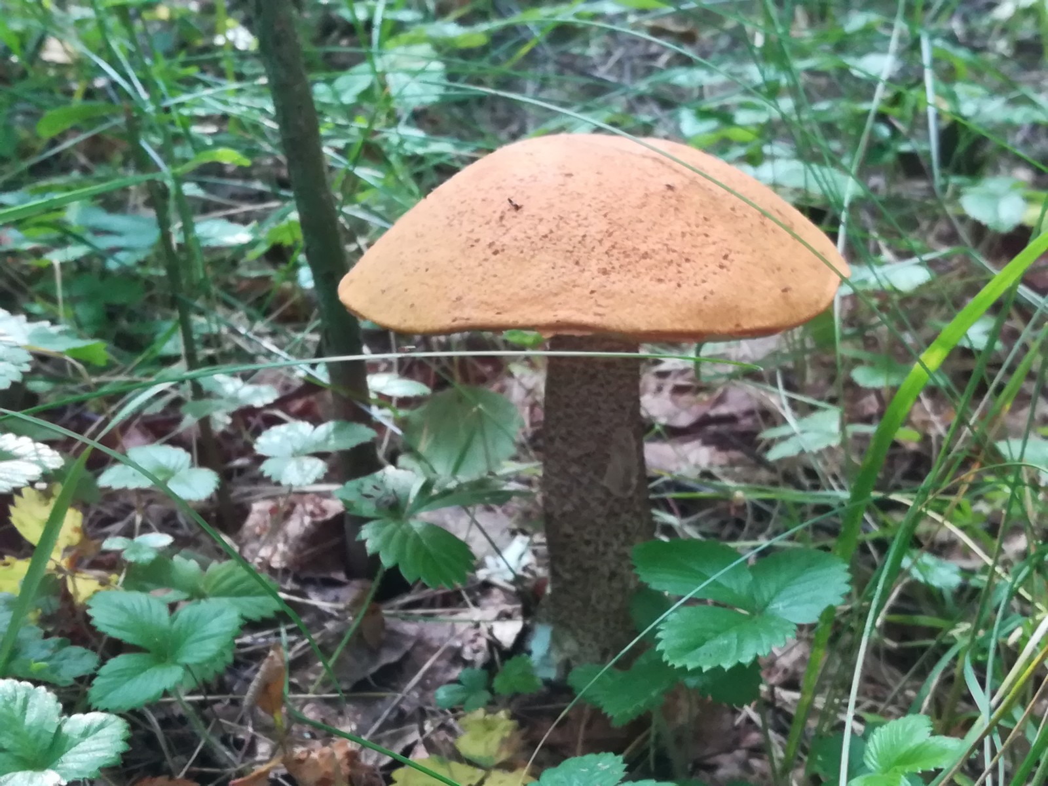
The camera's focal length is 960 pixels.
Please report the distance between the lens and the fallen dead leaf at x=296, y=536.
Looks like 35.8cm.
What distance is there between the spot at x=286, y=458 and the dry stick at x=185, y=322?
Looks like 7.7cm.
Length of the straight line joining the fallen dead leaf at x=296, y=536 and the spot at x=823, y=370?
Roughly 24.8cm.
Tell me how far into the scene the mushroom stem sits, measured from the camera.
31.0cm from the camera.
